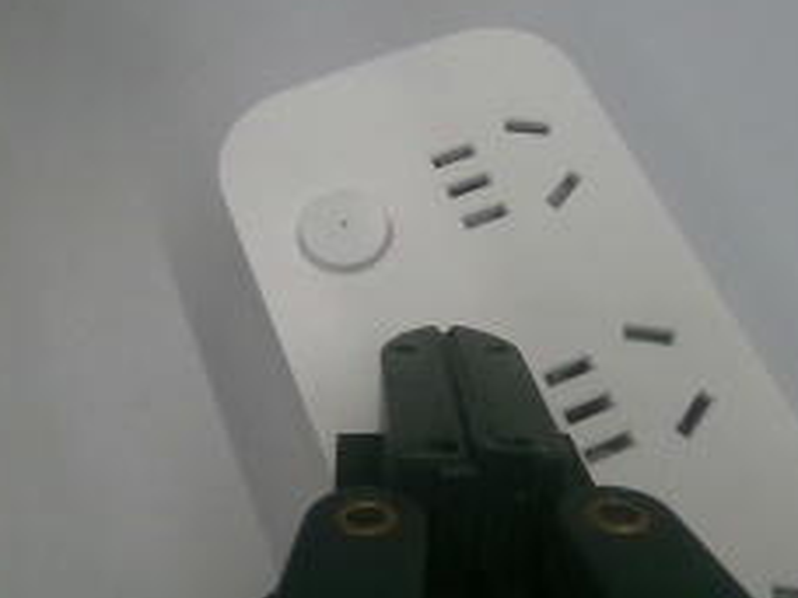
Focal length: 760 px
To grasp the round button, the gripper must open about 1.5 centimetres.
